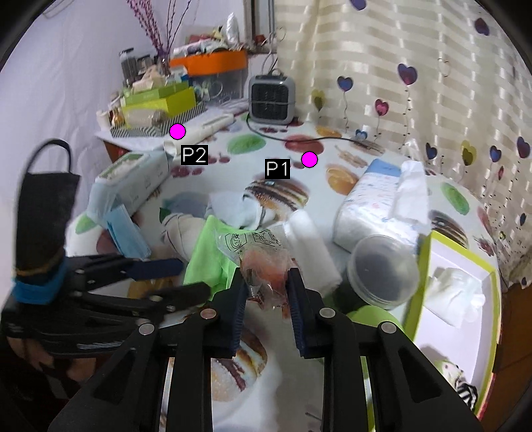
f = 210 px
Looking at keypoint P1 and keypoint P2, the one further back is keypoint P2.
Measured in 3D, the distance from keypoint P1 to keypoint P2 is 40 centimeters.
